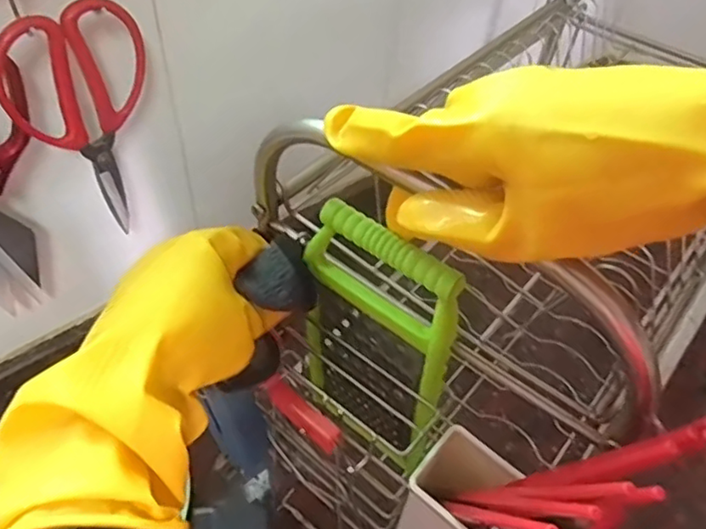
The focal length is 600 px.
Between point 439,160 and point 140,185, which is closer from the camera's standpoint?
point 439,160

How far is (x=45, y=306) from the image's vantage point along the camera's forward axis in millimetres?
557

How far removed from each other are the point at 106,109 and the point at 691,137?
1.265 ft

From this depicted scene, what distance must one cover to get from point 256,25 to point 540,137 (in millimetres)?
445

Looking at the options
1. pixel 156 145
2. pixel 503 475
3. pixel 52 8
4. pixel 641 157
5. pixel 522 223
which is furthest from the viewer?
pixel 156 145

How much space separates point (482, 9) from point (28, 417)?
663mm

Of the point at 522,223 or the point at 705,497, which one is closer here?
the point at 522,223

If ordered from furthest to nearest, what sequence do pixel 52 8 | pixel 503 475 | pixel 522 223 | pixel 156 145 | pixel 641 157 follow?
1. pixel 156 145
2. pixel 52 8
3. pixel 503 475
4. pixel 522 223
5. pixel 641 157

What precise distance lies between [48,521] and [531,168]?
0.698 ft

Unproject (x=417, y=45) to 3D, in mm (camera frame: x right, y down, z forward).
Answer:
(76, -257, 708)

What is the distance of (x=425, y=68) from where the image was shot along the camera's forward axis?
2.422 ft

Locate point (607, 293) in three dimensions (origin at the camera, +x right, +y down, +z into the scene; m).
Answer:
(0.103, 0.012, 0.244)

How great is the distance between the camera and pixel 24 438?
239 mm

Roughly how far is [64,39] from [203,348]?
24.2cm

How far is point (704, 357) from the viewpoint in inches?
26.48

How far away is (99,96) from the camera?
432mm

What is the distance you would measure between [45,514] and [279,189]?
0.718 feet

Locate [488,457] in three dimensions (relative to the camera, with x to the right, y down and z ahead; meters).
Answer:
(0.080, 0.114, 0.355)

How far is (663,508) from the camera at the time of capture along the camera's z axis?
56.4cm

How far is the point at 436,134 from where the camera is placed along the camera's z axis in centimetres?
23.0

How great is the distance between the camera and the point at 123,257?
57.4cm

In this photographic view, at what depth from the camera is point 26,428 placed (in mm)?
239

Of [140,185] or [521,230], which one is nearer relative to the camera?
[521,230]
